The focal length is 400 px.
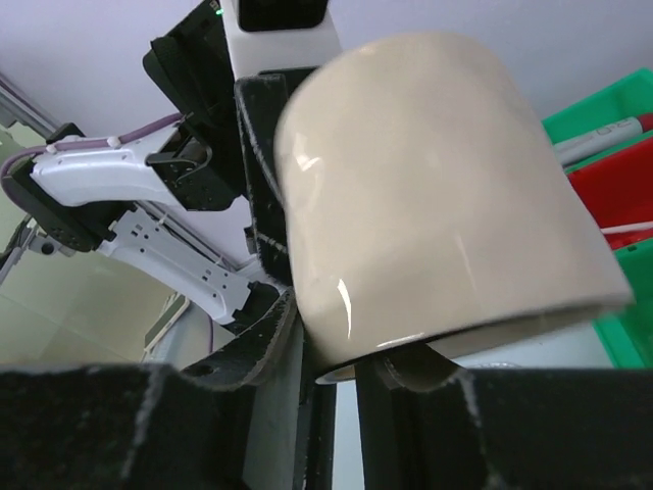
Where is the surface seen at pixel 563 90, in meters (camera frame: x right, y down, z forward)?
(0.378, -0.256, 0.641)

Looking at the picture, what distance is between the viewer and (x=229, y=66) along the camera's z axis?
243 millimetres

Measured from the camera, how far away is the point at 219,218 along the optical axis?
909 mm

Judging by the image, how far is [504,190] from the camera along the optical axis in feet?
0.308

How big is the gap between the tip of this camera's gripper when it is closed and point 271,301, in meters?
0.443

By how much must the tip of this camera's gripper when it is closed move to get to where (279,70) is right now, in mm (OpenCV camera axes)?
(-23, -99, 35)

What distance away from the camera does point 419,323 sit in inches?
3.43

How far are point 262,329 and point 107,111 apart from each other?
80.7cm

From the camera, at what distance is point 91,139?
1.292 ft

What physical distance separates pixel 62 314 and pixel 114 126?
0.665m

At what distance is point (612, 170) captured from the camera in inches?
17.13

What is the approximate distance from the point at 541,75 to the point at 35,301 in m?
1.314

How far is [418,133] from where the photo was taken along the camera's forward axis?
103 mm

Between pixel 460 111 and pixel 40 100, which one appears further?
pixel 40 100

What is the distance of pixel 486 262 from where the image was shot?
88mm

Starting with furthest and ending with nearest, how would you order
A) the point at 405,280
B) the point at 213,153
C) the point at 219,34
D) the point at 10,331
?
the point at 10,331 > the point at 213,153 > the point at 219,34 > the point at 405,280

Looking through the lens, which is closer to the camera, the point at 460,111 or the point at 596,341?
the point at 460,111

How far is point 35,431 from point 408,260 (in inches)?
2.91

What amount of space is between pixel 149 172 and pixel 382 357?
310 mm

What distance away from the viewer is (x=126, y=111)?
0.739 metres

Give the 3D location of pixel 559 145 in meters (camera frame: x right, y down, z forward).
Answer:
(0.309, -0.138, 0.535)

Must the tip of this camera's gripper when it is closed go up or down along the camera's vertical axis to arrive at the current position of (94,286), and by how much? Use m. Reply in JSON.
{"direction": "down", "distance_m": 0.099}

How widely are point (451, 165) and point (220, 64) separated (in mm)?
196

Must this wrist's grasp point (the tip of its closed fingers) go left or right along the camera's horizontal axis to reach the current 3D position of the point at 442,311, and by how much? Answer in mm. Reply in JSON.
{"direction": "right", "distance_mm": 25}

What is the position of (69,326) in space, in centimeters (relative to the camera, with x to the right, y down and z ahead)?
(-75.4, 22.6, 113.8)

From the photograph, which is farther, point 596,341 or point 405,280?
point 596,341

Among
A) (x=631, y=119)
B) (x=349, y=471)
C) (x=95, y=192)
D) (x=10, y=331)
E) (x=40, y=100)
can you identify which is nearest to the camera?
(x=349, y=471)
